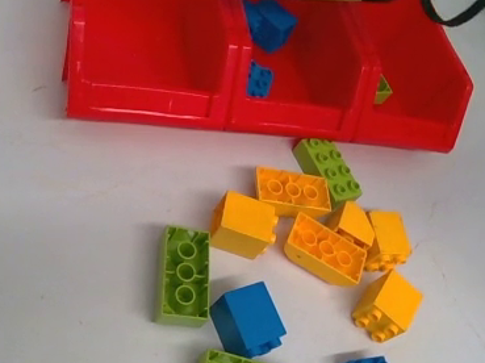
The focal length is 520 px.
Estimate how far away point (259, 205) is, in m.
0.377
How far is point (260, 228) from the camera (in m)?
0.368
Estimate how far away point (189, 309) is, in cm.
33.4
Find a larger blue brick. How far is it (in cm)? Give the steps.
Location: (245, 316)
Opposite edges: (233, 290), (261, 354)
Size in pixels = √((261 - 233)² + (354 - 290)²) = 70 px
Physical size ≈ 4.4 cm
Distance from the camera = focal length · physical size / size in pixels = 520 · 4.4 / 70 = 32.7 cm
